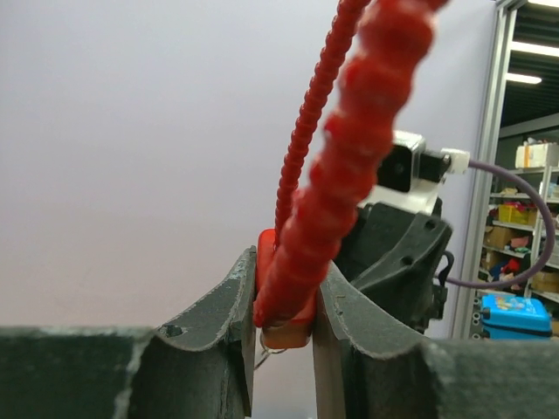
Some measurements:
camera depth of the spot at (396,163) (centimetres): 28.6
closest between the spot at (529,58) and the spot at (69,283): spot at (69,283)
farther from camera (the spot at (548,101) vs the spot at (222,209)): spot at (548,101)
Euclidean distance the spot at (69,283) to the spot at (65,284) (centimetres): 0.7
depth to the spot at (65,284) (centimetres): 77.3
the spot at (145,178) z-depth (centimetres): 76.3
the spot at (145,178)–the spot at (222,209) distance (centimetres): 16.4
